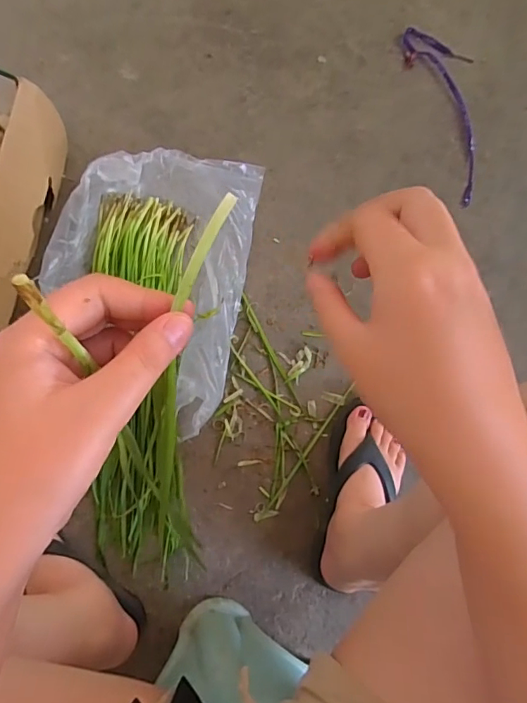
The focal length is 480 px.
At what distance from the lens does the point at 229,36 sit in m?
0.726

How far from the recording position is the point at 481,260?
712mm

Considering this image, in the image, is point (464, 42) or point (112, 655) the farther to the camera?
point (464, 42)

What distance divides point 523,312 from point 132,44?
69.1cm

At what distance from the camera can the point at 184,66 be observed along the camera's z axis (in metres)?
0.708

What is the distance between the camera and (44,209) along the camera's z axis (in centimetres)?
64.9

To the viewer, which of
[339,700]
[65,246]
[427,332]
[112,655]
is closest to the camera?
[427,332]

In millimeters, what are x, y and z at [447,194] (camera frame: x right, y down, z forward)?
(279, -239, 729)

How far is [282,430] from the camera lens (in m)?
0.649

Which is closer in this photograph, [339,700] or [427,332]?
[427,332]

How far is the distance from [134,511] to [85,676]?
24.3cm

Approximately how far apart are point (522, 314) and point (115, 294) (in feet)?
2.184

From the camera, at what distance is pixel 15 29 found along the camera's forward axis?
2.200 ft

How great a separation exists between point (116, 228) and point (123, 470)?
1.025 ft

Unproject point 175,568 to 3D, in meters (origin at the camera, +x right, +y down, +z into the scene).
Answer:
(-0.109, 0.270, 0.600)

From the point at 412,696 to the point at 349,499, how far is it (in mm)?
260

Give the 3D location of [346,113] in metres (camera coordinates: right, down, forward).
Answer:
(0.127, -0.364, 0.734)

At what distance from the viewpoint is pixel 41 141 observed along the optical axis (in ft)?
1.813

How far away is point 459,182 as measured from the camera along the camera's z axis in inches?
28.86

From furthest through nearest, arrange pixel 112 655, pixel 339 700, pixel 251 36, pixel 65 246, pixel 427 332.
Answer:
pixel 251 36 > pixel 65 246 > pixel 112 655 > pixel 339 700 > pixel 427 332

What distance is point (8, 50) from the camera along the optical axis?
657 mm

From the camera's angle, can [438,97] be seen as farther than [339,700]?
Yes

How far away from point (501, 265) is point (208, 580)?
60.1 cm
